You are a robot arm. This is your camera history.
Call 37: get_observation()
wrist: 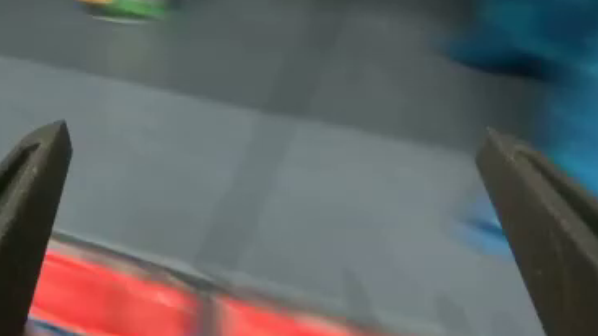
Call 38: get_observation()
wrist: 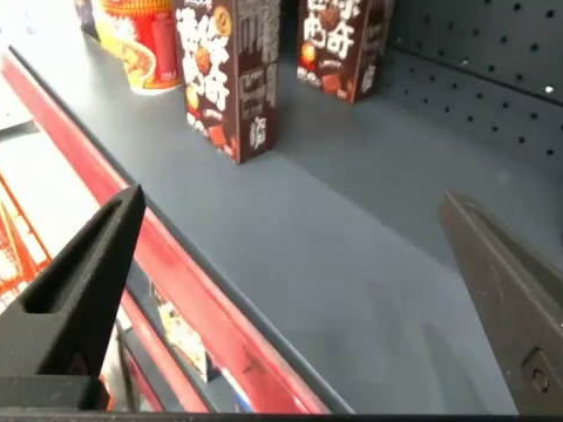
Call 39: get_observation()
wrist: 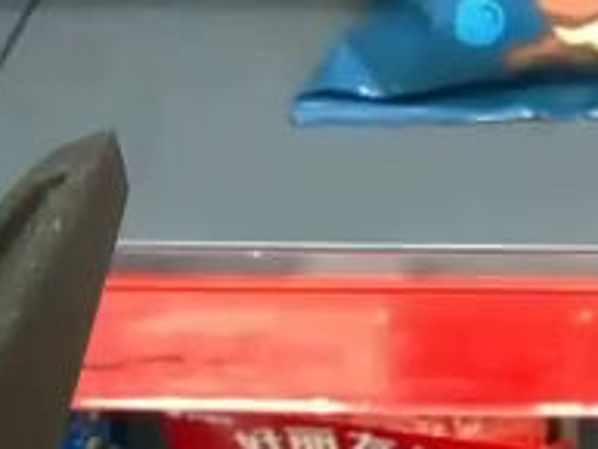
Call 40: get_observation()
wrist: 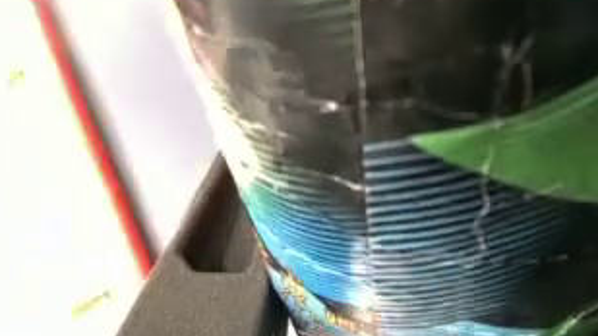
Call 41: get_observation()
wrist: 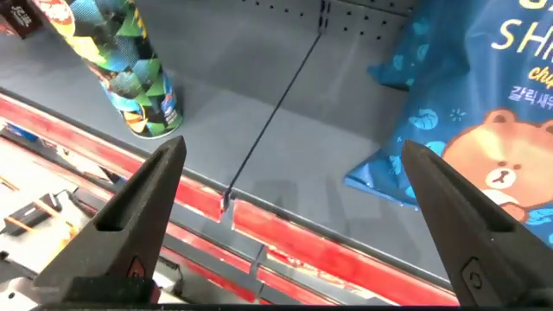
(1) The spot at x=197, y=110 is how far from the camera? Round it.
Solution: 35 cm
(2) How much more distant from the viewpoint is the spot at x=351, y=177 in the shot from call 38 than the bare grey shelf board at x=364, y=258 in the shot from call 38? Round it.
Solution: 6 cm
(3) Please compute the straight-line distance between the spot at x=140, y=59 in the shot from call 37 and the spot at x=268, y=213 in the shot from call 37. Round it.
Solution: 16 cm
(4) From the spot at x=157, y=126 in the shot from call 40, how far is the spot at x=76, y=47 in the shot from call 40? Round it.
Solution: 8 cm
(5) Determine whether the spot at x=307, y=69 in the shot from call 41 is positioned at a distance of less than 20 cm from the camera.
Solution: No
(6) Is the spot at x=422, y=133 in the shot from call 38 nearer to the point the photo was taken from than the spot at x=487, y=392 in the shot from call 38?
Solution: No
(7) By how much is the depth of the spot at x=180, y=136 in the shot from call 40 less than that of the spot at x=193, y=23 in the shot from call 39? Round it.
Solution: 7 cm
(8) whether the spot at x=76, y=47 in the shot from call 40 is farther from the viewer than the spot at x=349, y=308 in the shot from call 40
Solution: Yes
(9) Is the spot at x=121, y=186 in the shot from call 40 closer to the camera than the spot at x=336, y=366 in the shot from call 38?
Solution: No
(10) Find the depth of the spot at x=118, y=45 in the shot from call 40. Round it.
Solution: 34 cm
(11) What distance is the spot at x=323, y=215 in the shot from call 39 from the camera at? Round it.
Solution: 29 cm
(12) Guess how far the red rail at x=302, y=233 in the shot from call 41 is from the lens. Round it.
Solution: 28 cm
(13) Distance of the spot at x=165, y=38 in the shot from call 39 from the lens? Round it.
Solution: 36 cm
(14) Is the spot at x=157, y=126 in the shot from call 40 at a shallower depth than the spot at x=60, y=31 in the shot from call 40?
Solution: Yes
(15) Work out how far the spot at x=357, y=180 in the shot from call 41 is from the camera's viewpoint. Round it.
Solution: 29 cm
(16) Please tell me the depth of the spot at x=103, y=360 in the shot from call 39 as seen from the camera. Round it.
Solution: 29 cm
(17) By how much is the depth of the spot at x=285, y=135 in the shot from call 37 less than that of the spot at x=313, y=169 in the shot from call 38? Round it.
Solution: 5 cm
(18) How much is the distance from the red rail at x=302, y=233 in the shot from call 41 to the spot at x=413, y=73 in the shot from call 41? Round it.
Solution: 21 cm
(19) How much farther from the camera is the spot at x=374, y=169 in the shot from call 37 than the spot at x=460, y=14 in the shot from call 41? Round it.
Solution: 8 cm
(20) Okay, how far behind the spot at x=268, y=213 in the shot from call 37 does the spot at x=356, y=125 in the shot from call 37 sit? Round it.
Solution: 5 cm
